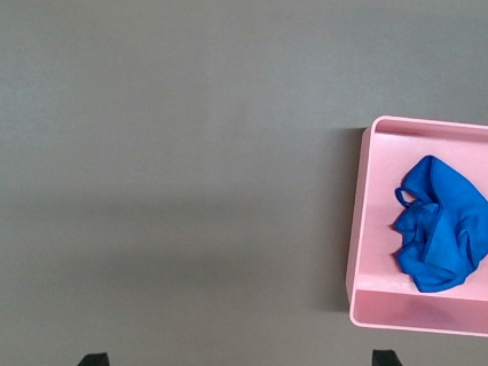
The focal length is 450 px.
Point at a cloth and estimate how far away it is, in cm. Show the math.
Pixel: (445, 225)
Opposite edges: (397, 188), (477, 268)
Size in pixels = sqrt((477 - 397)^2 + (268 - 188)^2) = 113 px
Physical size ≈ 14.6 cm
Depth = focal length * physical size / size in pixels = 450 * 14.6 / 113 = 58.1 cm
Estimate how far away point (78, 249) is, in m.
0.616
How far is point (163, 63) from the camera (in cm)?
57.7
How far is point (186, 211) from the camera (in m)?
0.604
